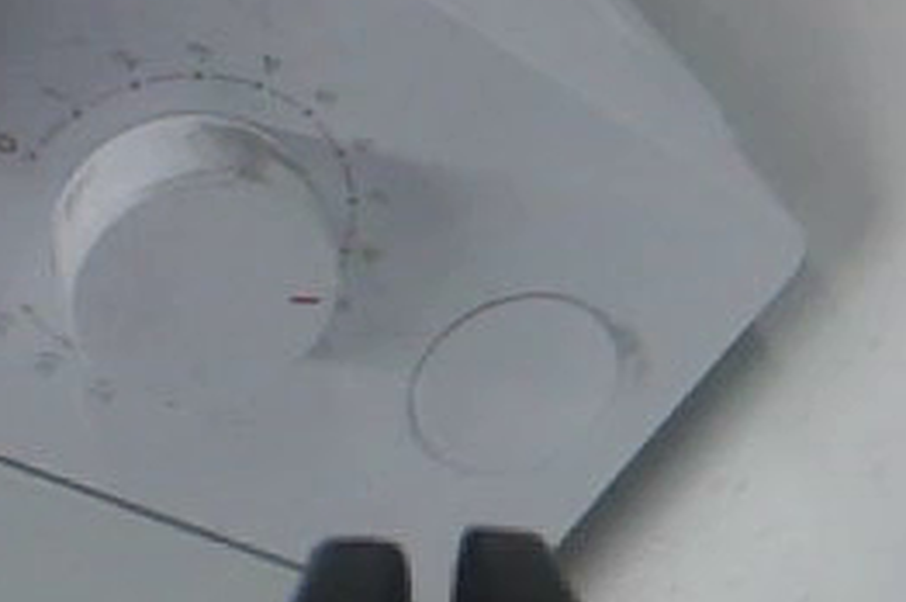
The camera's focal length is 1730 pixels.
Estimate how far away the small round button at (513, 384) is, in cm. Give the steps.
Actual size: about 3.4 cm
Edges: (439, 460), (590, 308)
Size in pixels = sqrt((590 - 439)^2 + (460 - 308)^2) = 214 px
Distance from the camera = focal length * actual size / size in pixels = 1730 * 3.4 / 214 = 27.5 cm
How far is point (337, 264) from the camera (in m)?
0.249
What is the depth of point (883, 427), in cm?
26.5
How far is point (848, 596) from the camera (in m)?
0.256
